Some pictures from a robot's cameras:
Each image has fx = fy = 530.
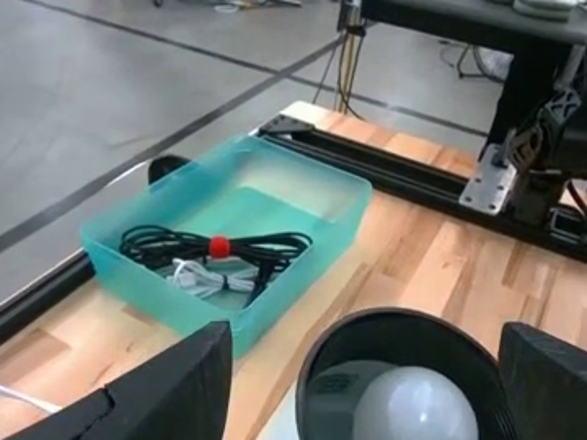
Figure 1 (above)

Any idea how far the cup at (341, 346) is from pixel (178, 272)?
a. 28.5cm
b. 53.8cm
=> a.
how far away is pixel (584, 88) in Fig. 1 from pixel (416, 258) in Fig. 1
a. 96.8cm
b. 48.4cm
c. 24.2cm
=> c.
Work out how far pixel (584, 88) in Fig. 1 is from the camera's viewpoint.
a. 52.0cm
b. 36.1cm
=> a.
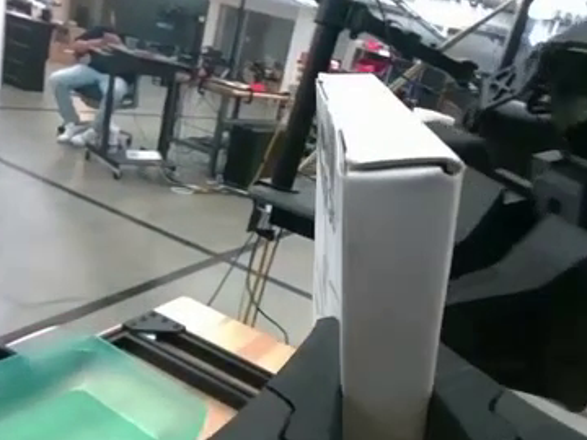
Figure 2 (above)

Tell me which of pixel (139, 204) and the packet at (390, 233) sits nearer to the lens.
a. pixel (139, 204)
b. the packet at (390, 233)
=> b.
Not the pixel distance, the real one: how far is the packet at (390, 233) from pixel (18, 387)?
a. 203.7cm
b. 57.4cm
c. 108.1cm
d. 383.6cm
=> b.
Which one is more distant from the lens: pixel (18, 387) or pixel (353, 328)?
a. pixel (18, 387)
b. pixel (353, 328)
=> a.
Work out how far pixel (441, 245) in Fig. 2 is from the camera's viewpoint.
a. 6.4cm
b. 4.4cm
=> a.
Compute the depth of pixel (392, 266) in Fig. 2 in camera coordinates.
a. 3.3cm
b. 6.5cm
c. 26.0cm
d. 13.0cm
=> b.
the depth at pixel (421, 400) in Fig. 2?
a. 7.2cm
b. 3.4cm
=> a.
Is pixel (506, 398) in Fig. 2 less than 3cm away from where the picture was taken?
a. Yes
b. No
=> b.
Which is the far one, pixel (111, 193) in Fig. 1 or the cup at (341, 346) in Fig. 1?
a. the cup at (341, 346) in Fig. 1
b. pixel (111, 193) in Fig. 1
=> b.
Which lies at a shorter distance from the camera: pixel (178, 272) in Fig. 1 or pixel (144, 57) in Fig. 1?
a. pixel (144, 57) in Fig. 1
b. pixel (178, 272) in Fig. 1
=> b.
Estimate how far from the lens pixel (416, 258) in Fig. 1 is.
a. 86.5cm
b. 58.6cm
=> b.
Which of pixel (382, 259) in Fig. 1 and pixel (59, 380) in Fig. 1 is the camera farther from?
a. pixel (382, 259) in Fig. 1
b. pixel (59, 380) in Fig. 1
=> a.
